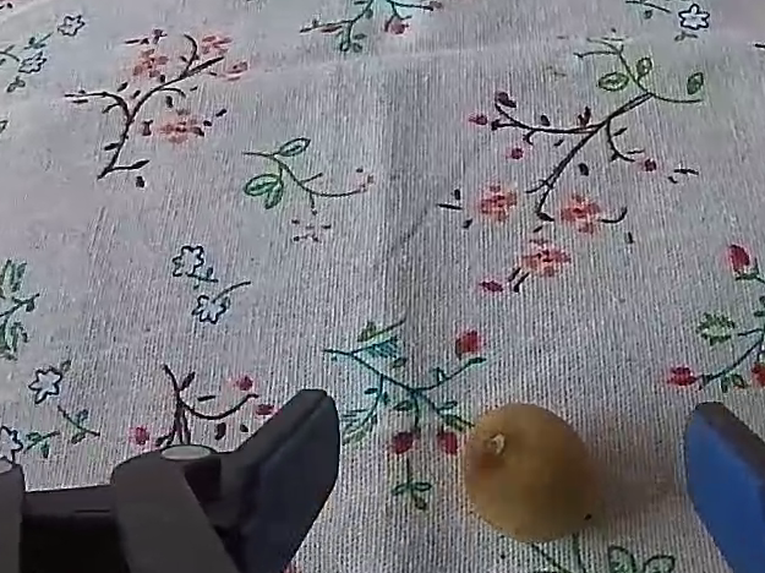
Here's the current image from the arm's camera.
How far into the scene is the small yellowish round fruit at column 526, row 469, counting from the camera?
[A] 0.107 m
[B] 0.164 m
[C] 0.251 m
B
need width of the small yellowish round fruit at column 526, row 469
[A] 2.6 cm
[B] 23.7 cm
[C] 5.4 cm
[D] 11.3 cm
A
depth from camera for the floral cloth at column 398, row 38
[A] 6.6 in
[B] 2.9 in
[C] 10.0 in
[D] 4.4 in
C
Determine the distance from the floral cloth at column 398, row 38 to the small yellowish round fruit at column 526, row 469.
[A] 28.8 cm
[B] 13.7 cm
B
